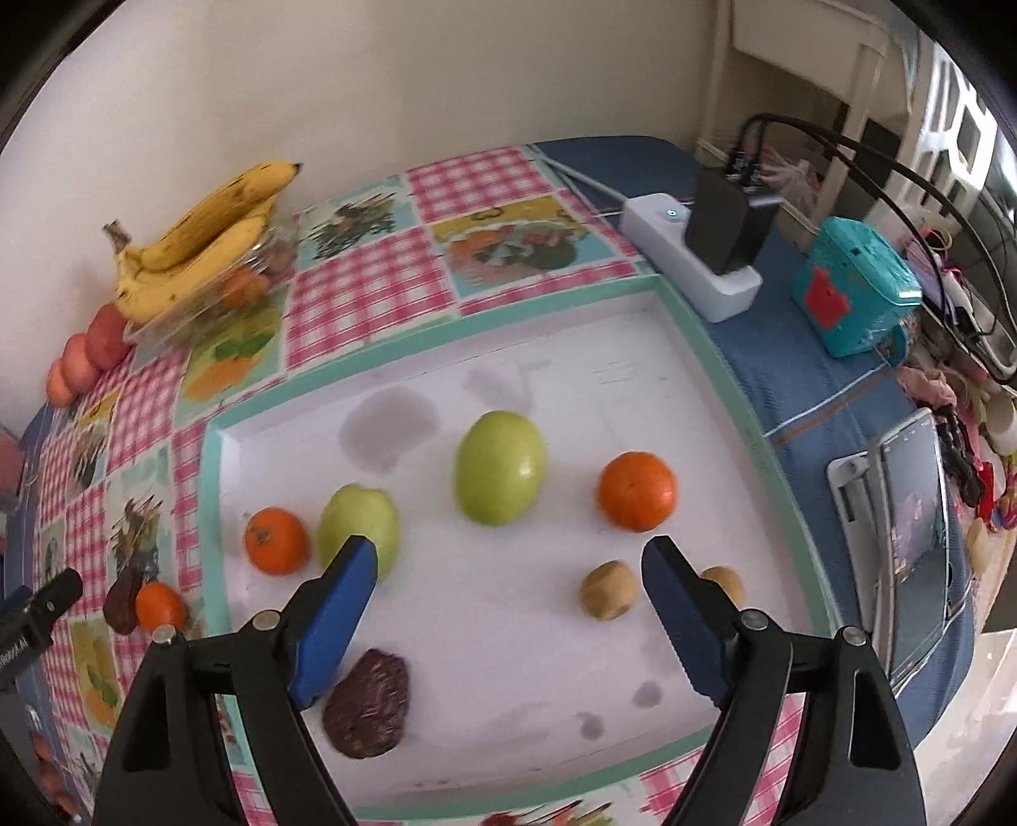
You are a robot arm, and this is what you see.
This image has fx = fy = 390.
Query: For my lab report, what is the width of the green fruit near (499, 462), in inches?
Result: About 1.5 in
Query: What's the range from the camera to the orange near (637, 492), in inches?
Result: About 6.0 in
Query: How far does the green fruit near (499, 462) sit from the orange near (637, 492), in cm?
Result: About 5.7 cm
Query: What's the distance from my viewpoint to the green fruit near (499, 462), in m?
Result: About 0.155 m
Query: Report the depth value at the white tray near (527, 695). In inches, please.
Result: About 5.8 in
